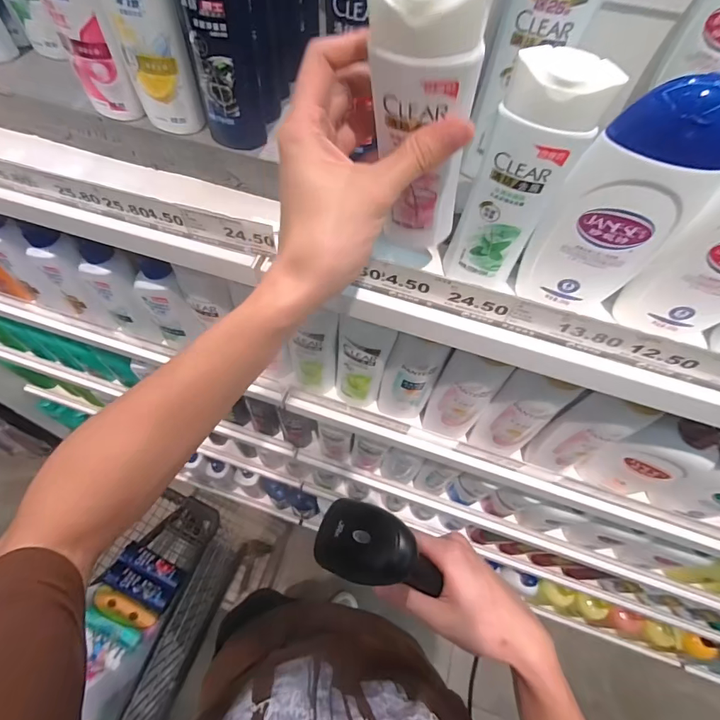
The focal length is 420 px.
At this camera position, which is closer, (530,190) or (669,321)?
(530,190)

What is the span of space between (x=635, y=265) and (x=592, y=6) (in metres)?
0.165

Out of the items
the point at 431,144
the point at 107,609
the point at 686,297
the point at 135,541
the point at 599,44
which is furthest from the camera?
the point at 135,541

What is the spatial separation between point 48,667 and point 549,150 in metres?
0.409

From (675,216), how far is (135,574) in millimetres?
1179

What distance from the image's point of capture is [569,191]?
275mm

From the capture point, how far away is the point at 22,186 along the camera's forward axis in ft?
1.204

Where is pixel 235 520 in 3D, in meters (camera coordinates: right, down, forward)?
(-0.438, 0.553, 1.455)

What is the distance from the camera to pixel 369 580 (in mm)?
363

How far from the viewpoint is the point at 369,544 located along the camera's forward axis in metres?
0.362

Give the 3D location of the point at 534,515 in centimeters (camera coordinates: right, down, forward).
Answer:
(30.8, 27.4, 78.0)

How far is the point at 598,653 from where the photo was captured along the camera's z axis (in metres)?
1.418

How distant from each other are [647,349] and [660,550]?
561 millimetres

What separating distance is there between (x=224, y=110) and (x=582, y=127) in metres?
0.268

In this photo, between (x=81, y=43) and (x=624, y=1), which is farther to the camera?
(x=624, y=1)

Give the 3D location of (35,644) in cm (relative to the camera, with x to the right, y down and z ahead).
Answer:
(-18.1, 15.7, 22.8)

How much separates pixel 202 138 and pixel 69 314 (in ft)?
1.369

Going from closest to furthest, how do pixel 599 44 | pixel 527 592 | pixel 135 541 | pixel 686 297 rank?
pixel 686 297 < pixel 599 44 < pixel 135 541 < pixel 527 592

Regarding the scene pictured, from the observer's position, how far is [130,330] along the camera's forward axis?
0.611 m

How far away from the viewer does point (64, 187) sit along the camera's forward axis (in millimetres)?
358

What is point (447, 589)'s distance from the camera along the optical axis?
375 millimetres

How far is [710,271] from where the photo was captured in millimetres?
286

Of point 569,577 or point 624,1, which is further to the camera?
point 569,577
